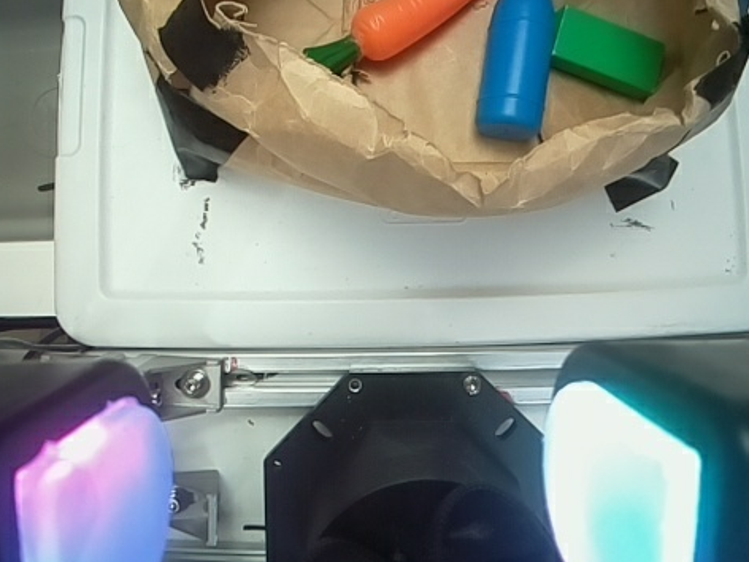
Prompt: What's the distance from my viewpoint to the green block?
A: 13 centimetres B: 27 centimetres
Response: B

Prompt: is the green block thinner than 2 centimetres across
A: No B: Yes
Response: A

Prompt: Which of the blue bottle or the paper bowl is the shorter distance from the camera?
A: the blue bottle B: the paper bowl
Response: B

